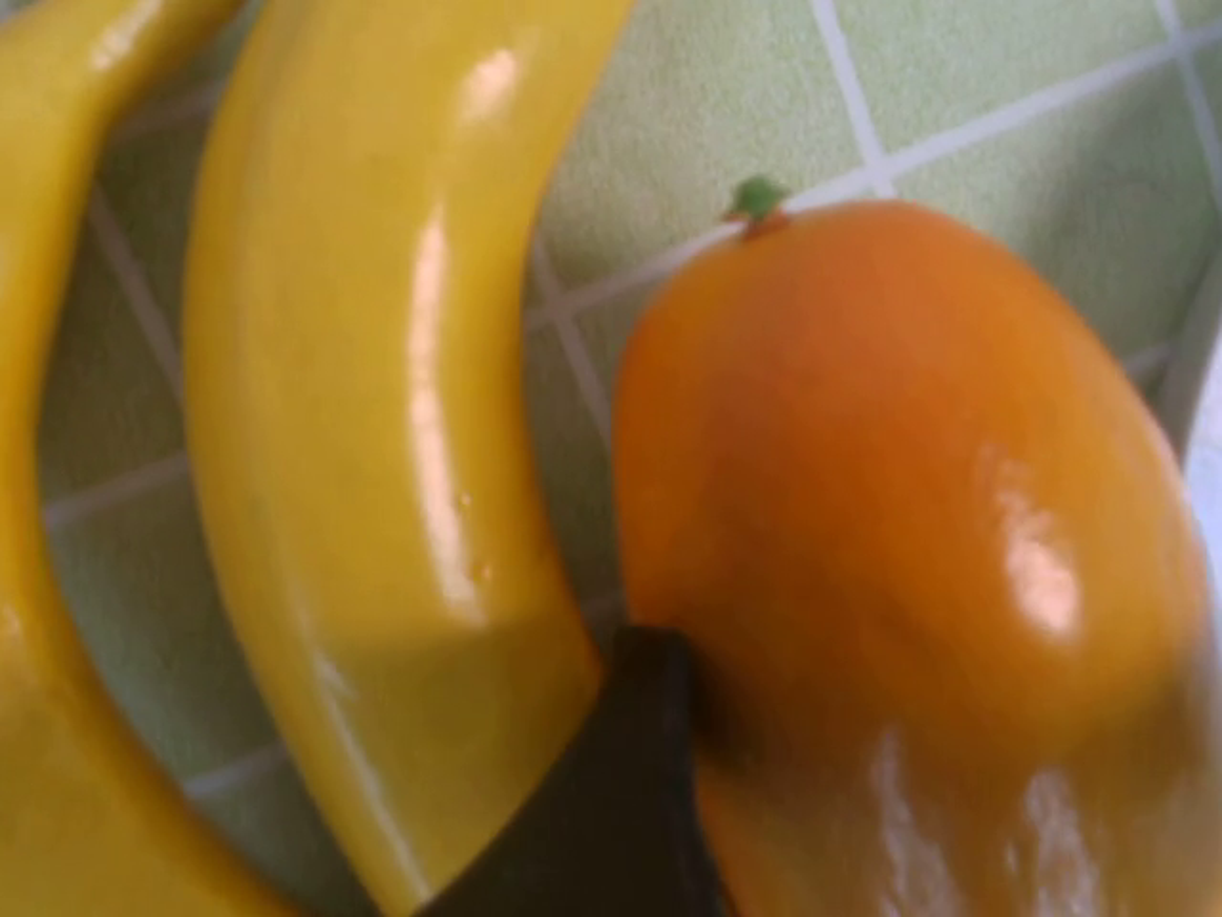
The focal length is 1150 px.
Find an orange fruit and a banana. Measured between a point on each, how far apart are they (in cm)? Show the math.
Orange fruit: at (905, 516), depth ≈ 9.9 cm
Banana: at (388, 138), depth ≈ 11.7 cm
Gap across the image ≈ 6.0 cm
Depth gap = 11.7 - 9.9 = 1.8 cm
Total distance = sqrt(gap across the image^2 + depth gap^2) = sqrt(6.0^2 + 1.8^2) = 6.3 cm
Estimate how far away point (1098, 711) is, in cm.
9.7
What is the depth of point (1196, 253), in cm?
17.3
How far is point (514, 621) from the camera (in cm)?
12.6
